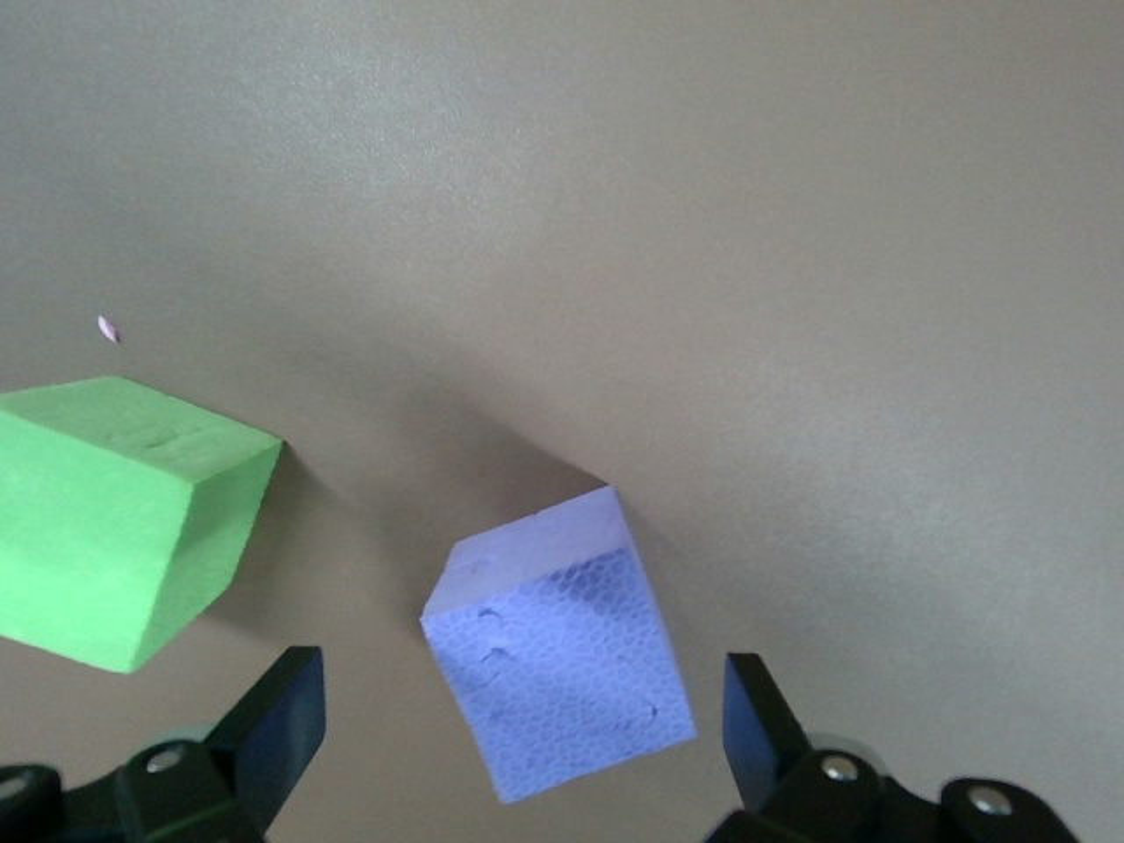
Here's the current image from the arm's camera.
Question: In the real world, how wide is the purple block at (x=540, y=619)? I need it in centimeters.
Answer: 5.8 cm

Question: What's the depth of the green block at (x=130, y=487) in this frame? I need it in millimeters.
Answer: 170 mm

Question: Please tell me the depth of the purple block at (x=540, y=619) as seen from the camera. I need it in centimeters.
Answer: 17.5 cm

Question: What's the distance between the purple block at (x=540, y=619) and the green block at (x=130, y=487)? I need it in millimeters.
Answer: 108 mm

